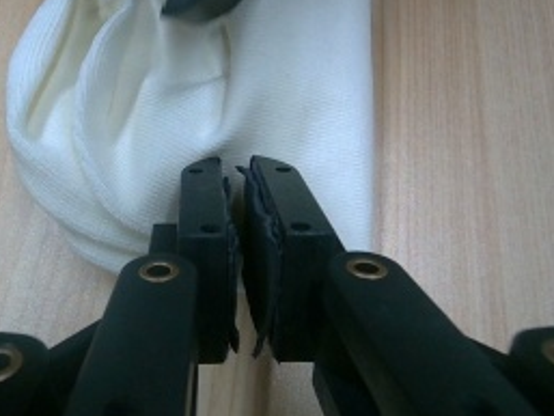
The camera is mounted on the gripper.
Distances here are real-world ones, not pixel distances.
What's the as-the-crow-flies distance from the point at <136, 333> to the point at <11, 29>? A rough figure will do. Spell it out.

Fourteen centimetres

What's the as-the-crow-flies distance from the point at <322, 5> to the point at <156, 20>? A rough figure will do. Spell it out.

Four centimetres

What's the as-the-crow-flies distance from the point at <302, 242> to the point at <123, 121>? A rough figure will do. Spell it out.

Five centimetres

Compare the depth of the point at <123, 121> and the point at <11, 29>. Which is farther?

The point at <11, 29>

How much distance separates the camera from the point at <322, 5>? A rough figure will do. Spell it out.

Eleven centimetres

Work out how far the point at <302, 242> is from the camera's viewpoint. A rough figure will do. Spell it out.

Seven centimetres

